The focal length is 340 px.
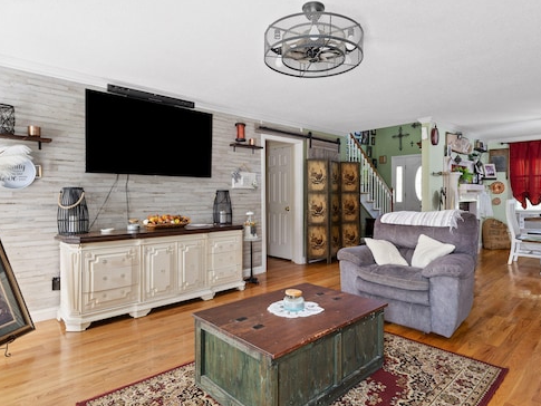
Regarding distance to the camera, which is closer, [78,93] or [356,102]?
[78,93]

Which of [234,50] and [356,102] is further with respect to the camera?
[356,102]

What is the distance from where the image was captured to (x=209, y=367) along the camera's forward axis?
6.95 ft

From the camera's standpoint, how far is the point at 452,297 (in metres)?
2.67

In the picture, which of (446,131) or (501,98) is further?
(446,131)

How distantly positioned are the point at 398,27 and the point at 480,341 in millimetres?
2585

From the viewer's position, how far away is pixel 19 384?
2.32 metres

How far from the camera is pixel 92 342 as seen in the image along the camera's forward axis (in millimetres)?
2943

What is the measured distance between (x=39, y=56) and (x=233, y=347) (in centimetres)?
305

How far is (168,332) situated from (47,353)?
897 mm

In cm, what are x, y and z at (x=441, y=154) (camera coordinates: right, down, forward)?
(299, -85, 577)

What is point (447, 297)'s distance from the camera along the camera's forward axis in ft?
8.83

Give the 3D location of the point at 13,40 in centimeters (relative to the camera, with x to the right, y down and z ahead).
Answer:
(-204, -130, 283)

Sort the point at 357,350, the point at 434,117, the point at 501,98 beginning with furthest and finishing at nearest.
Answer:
the point at 434,117
the point at 501,98
the point at 357,350

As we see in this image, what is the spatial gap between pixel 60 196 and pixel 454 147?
612 centimetres

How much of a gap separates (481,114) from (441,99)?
1.31 meters

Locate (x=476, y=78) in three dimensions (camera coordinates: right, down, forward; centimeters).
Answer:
(223, -134, 352)

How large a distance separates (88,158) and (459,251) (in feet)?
12.6

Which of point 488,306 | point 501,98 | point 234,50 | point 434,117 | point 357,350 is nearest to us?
point 357,350

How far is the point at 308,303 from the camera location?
7.56ft

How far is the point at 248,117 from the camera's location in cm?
507

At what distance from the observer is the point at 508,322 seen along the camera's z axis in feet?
10.2

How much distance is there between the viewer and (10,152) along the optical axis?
3.08m
